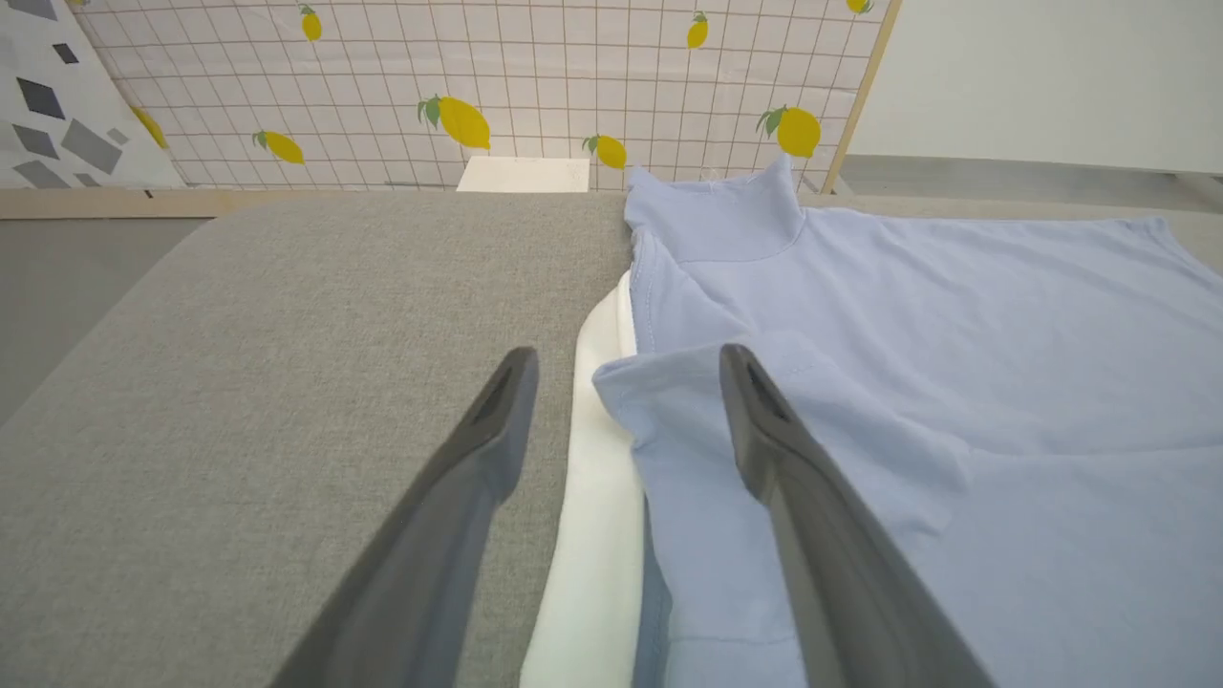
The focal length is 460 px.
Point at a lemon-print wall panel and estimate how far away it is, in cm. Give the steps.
Location: (536, 75)
Endpoints: (122, 94), (856, 94)
Span in pixels = 856 - 122 = 734 px
Physical span ≈ 119.8 cm
Distance from the camera = focal length · physical span / span in pixels = 460 · 119.8 / 734 = 75.1 cm
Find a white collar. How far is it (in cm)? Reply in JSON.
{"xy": [592, 497], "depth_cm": 19.5}
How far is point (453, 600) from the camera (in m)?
0.06
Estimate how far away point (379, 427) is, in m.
0.22
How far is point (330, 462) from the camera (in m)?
0.20
